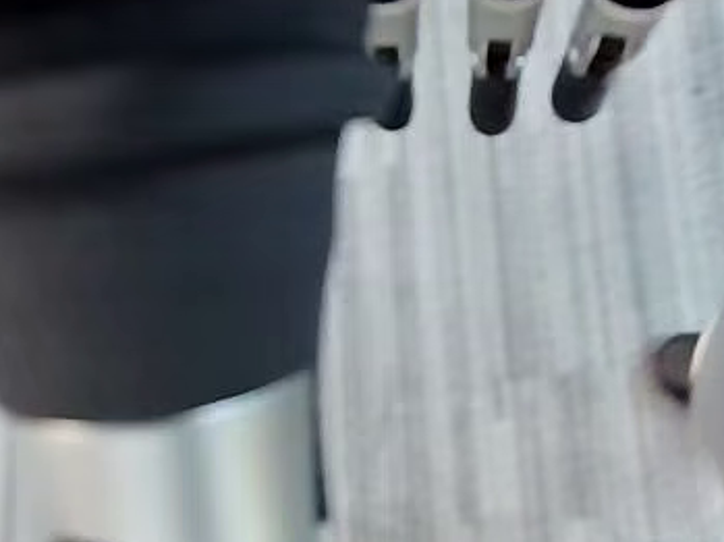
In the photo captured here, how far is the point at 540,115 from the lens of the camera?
0.614 meters

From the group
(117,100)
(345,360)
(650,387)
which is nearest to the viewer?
(117,100)

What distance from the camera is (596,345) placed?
0.548 metres

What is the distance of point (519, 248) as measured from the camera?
602 millimetres

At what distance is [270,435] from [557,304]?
0.553 m

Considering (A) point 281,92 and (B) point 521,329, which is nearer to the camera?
(A) point 281,92

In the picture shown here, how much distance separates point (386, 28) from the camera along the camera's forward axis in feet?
0.393

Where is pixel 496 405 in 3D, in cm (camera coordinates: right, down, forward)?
(12.8, 12.7, 58.8)

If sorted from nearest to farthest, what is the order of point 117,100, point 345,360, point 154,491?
1. point 117,100
2. point 154,491
3. point 345,360

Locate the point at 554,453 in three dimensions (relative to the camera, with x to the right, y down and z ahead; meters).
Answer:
(0.172, 0.163, 0.552)

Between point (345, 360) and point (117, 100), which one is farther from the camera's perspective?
point (345, 360)

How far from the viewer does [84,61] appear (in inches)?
1.64

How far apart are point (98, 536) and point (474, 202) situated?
595 mm

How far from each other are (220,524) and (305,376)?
2.1cm

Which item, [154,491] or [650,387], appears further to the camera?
[650,387]

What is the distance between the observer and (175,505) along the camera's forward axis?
2.55 inches

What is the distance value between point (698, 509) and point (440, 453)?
226 mm

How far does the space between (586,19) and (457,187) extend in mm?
504

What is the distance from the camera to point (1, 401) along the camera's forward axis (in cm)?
5.4

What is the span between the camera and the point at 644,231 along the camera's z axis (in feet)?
1.782

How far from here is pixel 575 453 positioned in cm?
54.3

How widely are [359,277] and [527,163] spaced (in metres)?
0.219

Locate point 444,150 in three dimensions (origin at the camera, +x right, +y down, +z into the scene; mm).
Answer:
(89, -129, 665)
